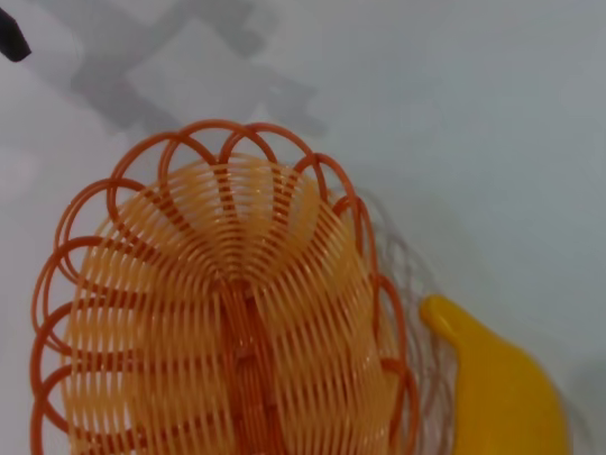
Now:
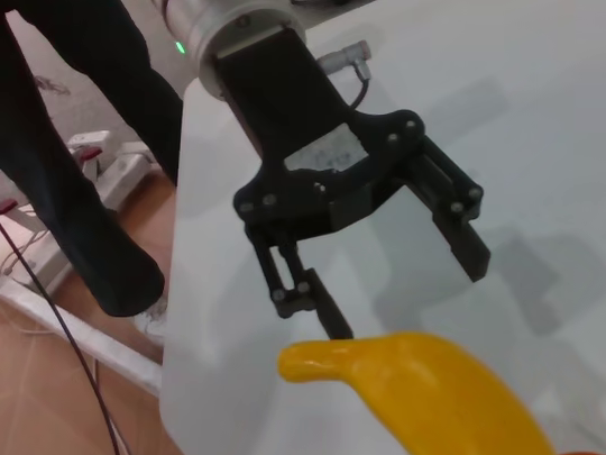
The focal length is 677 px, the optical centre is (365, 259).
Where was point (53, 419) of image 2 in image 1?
out of view
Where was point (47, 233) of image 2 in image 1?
out of view
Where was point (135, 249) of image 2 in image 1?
out of view
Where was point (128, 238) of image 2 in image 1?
out of view
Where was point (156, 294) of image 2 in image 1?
out of view
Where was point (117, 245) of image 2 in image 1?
out of view
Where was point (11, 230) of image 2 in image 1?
out of view
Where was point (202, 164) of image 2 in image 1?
out of view
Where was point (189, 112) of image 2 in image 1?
out of view
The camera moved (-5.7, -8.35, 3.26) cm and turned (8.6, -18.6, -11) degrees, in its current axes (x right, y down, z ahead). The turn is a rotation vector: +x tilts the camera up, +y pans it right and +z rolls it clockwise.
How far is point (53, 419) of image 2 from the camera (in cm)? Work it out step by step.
Match in image 1: out of view, so can't triangulate
Depth by eye ≈ 147.7 cm
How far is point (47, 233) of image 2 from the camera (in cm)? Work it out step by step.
Match in image 1: out of view, so can't triangulate
Depth by eye ≈ 187.4 cm
